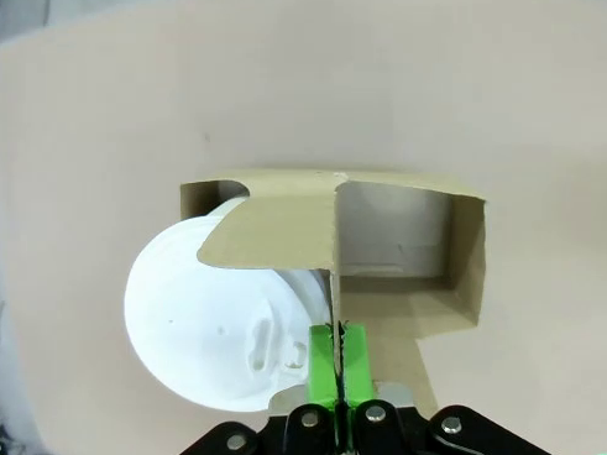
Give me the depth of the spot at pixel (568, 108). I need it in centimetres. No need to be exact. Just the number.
42
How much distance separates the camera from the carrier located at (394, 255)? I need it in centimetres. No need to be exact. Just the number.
46
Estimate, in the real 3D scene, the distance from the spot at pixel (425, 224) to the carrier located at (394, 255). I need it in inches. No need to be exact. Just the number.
2
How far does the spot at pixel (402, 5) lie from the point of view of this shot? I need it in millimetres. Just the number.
431
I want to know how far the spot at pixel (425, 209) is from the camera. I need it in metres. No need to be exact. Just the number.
0.45
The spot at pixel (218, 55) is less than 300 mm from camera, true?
no
